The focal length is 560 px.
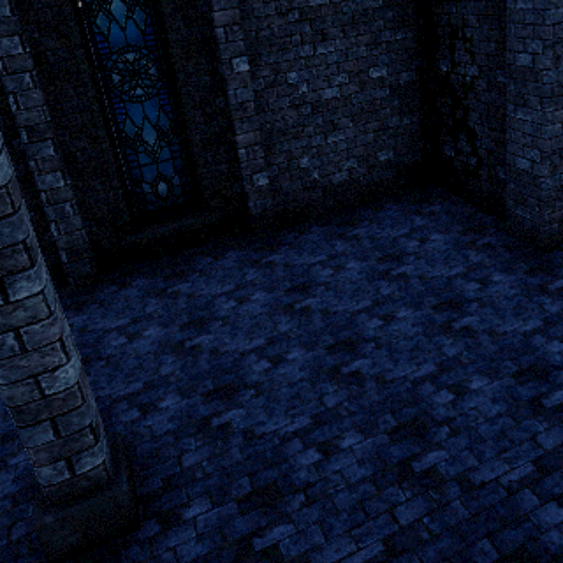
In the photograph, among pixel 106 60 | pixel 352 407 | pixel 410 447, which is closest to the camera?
pixel 410 447

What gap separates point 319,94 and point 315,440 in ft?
18.9

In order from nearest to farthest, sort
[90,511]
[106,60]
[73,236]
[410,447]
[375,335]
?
1. [90,511]
2. [410,447]
3. [375,335]
4. [106,60]
5. [73,236]

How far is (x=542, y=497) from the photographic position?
15.9 ft

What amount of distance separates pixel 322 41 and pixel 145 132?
3.26 m

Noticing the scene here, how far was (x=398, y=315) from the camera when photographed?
726 cm

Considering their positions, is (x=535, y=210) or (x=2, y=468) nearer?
(x=2, y=468)

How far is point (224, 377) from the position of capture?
6848 mm

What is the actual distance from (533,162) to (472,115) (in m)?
1.79

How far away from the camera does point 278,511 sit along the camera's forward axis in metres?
5.24

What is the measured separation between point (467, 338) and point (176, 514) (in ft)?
11.7

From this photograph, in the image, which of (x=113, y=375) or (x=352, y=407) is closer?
(x=352, y=407)

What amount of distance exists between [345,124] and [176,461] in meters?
6.15

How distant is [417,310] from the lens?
23.9ft

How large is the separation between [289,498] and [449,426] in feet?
5.40

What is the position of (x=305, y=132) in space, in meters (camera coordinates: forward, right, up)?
(9.39, 0.42, 2.58)

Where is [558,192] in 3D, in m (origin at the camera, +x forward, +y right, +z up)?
(7.52, 3.90, 1.25)

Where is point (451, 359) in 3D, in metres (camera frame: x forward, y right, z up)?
(6.42, 1.92, -0.83)

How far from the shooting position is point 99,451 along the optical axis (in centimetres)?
500

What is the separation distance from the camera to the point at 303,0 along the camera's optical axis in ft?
27.4

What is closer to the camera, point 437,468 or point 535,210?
point 437,468

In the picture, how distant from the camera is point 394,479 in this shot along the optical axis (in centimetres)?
527

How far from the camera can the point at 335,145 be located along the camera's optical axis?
9.67m
